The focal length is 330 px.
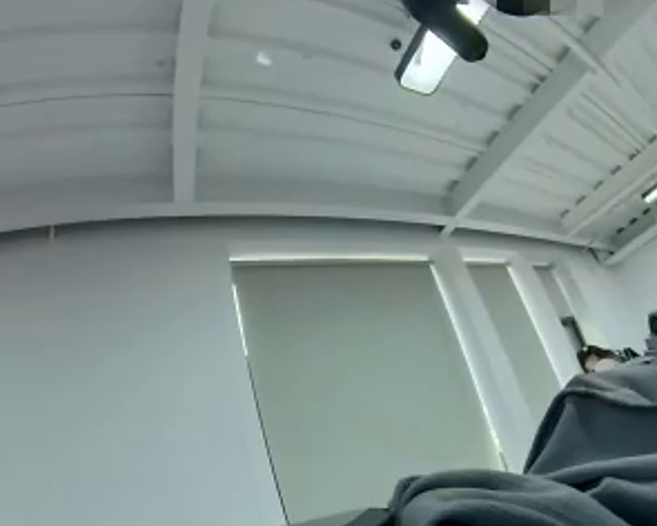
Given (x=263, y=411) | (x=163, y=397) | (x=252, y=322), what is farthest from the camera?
(x=252, y=322)

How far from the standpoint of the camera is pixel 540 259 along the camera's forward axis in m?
3.133

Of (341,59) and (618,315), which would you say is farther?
(618,315)

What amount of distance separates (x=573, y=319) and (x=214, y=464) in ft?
11.549

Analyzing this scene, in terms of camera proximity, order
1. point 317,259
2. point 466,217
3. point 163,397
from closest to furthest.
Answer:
point 163,397 → point 317,259 → point 466,217

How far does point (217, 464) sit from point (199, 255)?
1.067 meters

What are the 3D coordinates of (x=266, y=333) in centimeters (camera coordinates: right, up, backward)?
(-34.9, -37.8, -183.0)

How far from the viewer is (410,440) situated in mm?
1715

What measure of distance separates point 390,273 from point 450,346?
26.87 inches

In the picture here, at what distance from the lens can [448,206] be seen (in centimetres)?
260.7

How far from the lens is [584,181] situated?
2.844m

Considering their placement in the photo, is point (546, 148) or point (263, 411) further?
point (546, 148)

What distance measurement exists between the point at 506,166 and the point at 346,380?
1.866 meters

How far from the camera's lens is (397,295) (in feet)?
7.487

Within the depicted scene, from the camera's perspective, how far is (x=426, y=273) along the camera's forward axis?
2502 mm

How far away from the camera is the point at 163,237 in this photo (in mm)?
1814

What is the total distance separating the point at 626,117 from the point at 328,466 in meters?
3.497

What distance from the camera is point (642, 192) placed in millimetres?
2729

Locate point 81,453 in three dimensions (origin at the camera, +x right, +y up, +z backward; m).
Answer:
(-1.062, -0.720, -1.120)

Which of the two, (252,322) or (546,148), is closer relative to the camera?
(252,322)

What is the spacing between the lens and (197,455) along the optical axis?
1.253m

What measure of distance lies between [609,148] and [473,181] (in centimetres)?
152.5

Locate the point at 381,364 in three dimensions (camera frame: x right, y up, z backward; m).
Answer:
(0.318, -0.612, -1.945)
